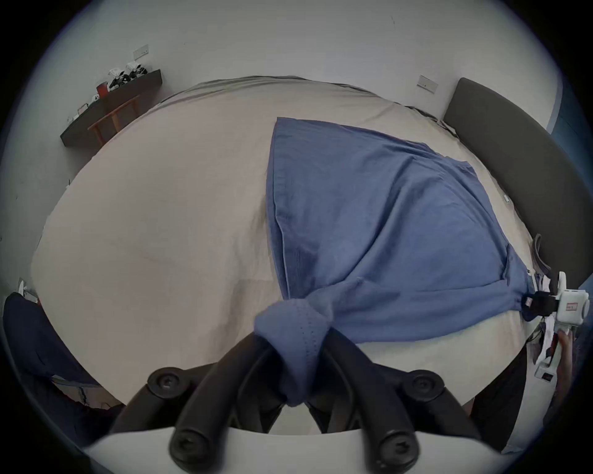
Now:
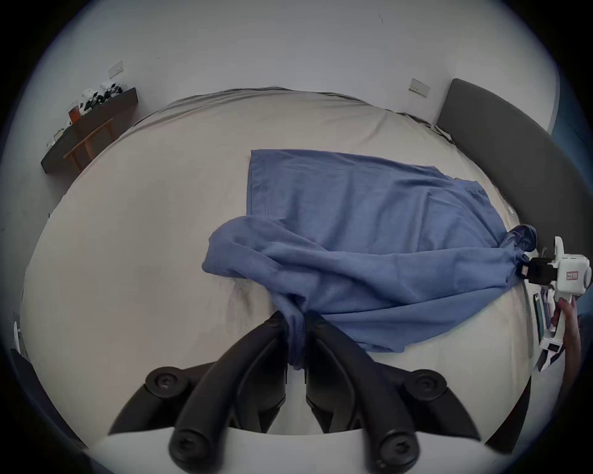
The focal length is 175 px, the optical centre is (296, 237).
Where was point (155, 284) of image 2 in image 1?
[205, 184]
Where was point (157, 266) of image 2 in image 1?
[207, 175]
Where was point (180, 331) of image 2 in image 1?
[222, 207]
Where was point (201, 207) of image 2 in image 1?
[242, 146]
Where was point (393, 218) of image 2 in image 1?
[380, 163]
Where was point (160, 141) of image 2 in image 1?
[197, 111]
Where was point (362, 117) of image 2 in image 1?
[369, 105]
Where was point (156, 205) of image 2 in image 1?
[204, 145]
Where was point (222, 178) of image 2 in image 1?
[256, 132]
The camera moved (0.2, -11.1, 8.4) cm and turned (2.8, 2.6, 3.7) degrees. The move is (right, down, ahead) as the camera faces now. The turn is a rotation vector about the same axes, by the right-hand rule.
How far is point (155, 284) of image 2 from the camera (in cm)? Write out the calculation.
Same point in image 1: (205, 184)
Lens distortion: too large to triangulate
Depth by eye ~ 14.8 cm
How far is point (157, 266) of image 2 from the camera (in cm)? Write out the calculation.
Same point in image 1: (207, 175)
Lens distortion: too large to triangulate
Depth by eye ~ 16.0 cm
